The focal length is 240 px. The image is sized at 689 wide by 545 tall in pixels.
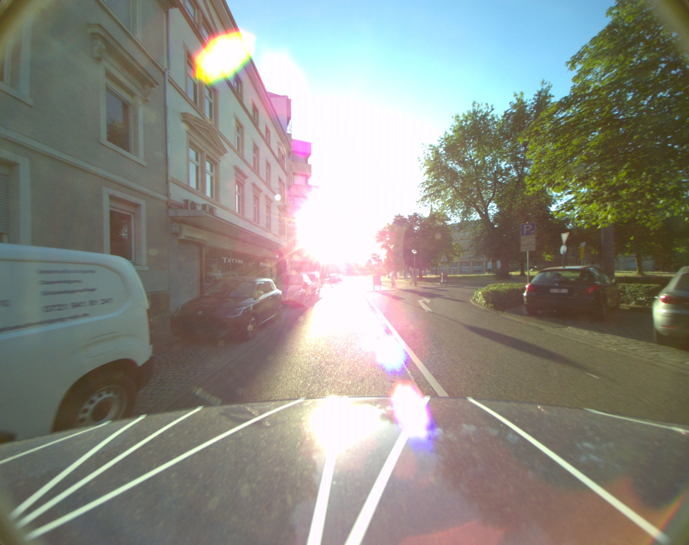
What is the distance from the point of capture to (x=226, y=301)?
19.8ft

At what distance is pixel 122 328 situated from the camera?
8.04ft

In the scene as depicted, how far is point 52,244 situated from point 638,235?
42.1 meters

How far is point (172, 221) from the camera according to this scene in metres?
9.27

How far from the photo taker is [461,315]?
8783 millimetres

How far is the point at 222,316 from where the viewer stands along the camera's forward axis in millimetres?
5236

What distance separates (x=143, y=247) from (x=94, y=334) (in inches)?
296

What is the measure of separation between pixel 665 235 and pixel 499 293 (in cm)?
2943

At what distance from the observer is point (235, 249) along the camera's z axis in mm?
14024

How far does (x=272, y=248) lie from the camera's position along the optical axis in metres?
18.6

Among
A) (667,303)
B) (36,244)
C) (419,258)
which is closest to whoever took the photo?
(667,303)

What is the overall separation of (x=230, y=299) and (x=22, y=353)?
4446 mm

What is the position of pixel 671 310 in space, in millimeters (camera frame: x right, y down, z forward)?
(5425, 593, 4029)

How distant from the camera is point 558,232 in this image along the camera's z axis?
31603mm

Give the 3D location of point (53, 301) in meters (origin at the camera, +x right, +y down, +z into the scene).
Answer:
(-2.35, 0.21, 1.94)

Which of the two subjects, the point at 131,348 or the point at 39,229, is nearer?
the point at 131,348

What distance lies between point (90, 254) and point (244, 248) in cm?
890

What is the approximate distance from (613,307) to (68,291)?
1153 cm

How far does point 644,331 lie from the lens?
5.84 m

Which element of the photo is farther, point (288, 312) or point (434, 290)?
point (434, 290)

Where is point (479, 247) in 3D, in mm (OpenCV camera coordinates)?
(19106, -3922, 34624)

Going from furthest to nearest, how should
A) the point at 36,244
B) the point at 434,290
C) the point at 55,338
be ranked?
the point at 434,290 > the point at 36,244 > the point at 55,338

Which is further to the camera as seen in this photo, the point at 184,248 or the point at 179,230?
the point at 184,248
